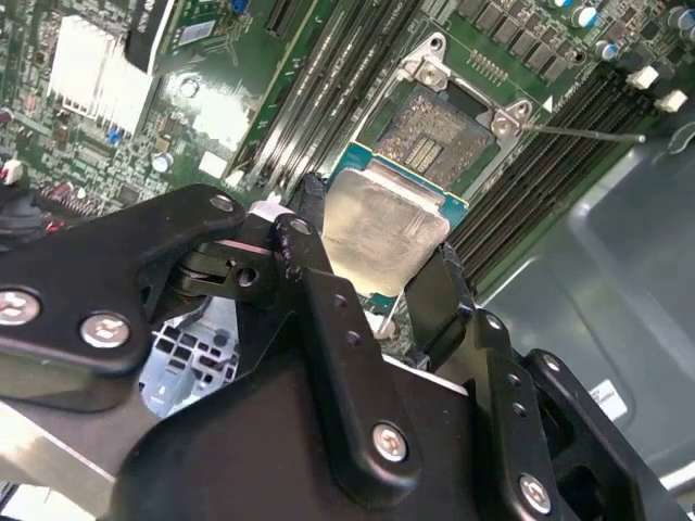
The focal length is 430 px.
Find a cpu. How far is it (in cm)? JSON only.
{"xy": [382, 215], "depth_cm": 14.0}
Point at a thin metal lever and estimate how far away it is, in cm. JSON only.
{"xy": [592, 135], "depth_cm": 21.8}
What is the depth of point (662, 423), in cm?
15.3
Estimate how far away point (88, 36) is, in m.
0.20
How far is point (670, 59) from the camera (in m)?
0.20
